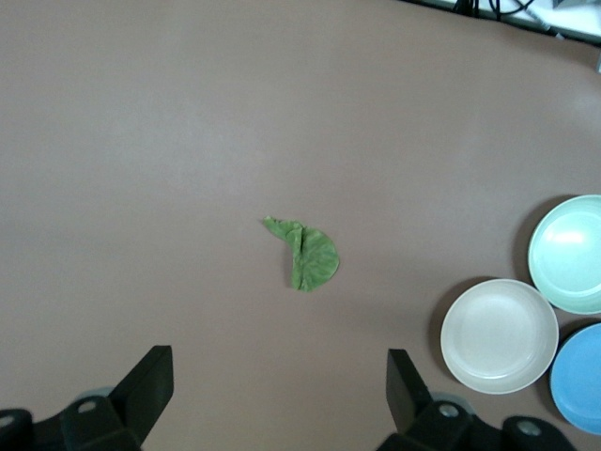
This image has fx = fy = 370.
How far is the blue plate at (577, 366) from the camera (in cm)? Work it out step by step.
Actual size ≈ 15.8 cm
Opposite edges: (575, 334), (575, 425)
Apparent size = 425 − 334 = 91 px
Distance = focal length × actual size ÷ apparent size = 370 × 15.8 ÷ 91 = 64.2 cm
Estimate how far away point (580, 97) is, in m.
0.605
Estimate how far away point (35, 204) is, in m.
0.615
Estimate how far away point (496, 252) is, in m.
0.622
